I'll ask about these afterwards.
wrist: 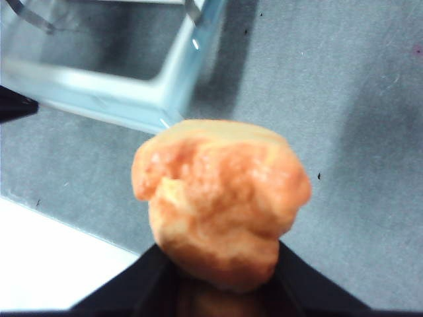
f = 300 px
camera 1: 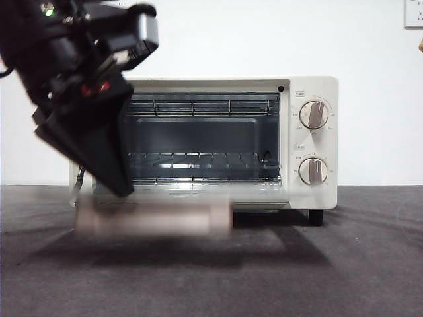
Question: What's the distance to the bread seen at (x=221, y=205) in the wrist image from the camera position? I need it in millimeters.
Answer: 74

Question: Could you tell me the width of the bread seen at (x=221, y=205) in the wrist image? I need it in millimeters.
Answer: 46

